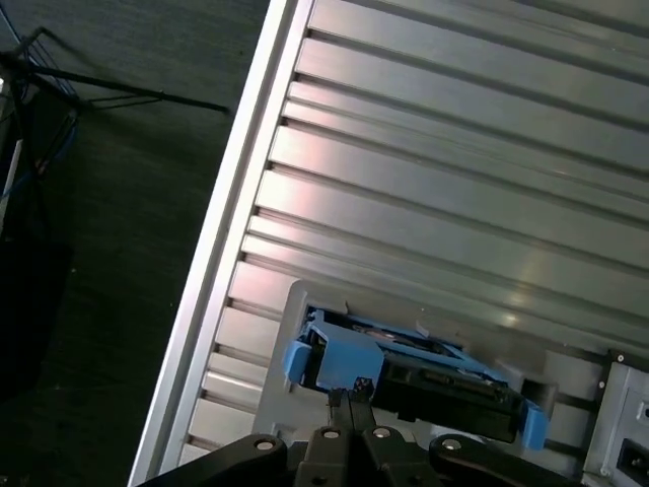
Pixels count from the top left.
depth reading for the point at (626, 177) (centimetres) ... 33
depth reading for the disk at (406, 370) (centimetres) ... 18
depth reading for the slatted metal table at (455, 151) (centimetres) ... 34
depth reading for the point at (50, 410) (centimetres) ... 115
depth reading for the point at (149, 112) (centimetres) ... 117
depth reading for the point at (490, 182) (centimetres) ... 34
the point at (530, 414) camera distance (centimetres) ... 17
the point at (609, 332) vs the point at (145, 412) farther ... point at (145, 412)
